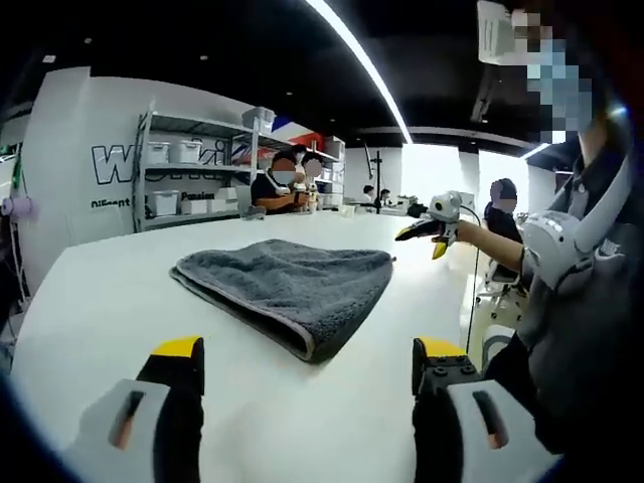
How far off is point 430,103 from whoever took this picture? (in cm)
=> around 338.1 centimetres
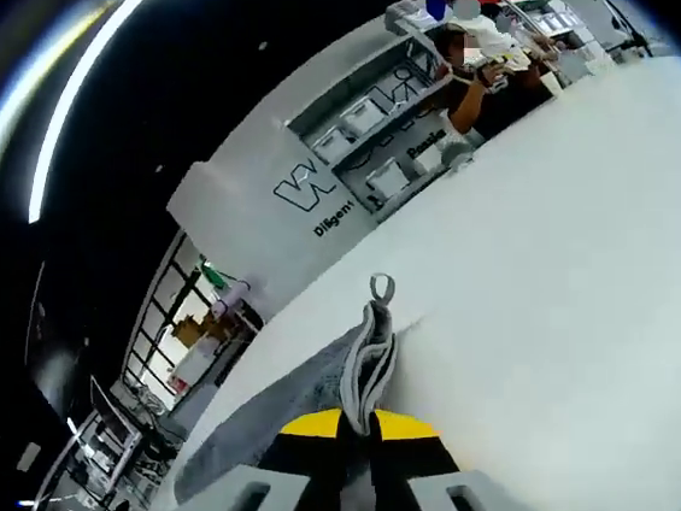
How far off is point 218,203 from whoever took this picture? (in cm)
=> around 272.7 centimetres
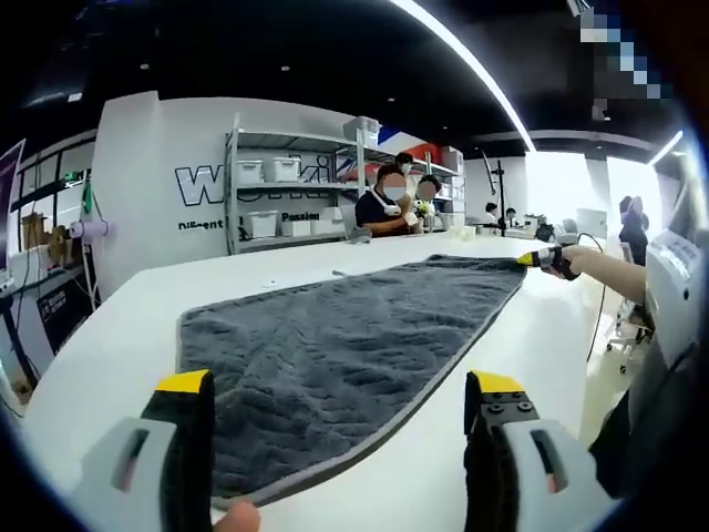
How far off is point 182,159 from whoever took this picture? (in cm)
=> around 207.1 centimetres
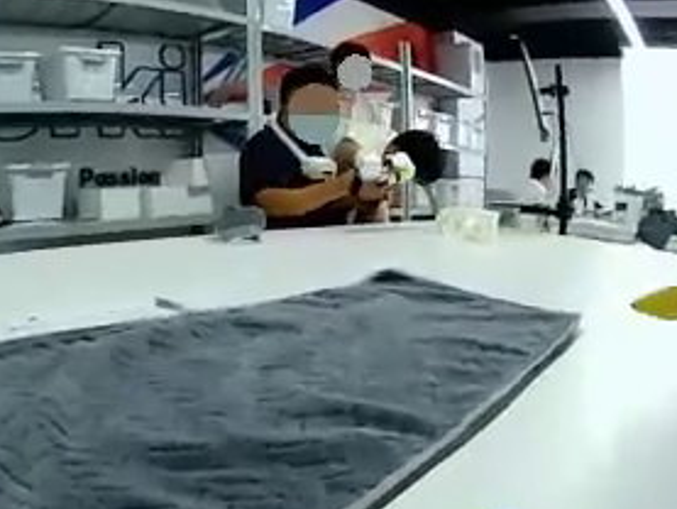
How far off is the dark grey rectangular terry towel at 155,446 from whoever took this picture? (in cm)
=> around 25.5 centimetres
